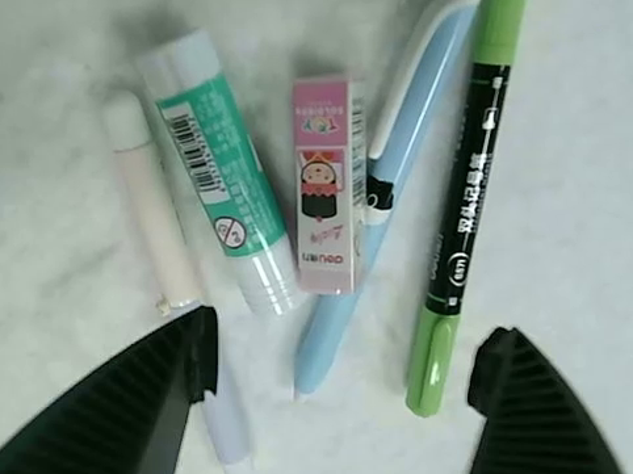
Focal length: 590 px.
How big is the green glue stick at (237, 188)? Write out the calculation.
Physical size ≈ 7.8 cm
Edges: (169, 43), (292, 306)
Size in pixels = √((292 - 169)² + (306 - 43)²) = 290 px
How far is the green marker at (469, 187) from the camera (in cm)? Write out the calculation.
Physical size ≈ 1.0 cm
Edges: (449, 184), (485, 191)
Size in pixels = √((485 - 449)² + (191 - 184)²) = 37 px
Depth = focal length · physical size / size in pixels = 590 · 1.0 / 37 = 15.9 cm
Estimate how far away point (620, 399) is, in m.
0.211
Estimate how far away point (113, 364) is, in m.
0.109
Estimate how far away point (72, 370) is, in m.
0.196
